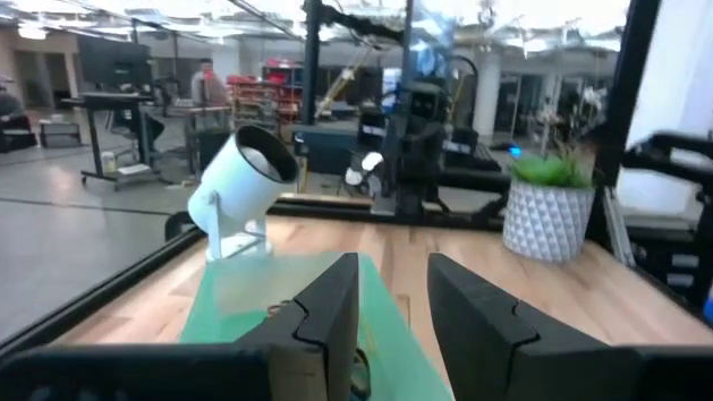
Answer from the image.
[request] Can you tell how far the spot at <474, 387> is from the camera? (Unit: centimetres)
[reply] 7.3 cm
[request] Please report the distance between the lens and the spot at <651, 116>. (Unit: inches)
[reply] 116.1 in
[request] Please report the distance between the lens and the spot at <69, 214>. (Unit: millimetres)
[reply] 2549 mm
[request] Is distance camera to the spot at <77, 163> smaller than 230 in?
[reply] yes
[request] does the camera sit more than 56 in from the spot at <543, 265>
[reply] no
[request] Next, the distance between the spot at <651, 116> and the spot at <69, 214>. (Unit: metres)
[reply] 4.494 m
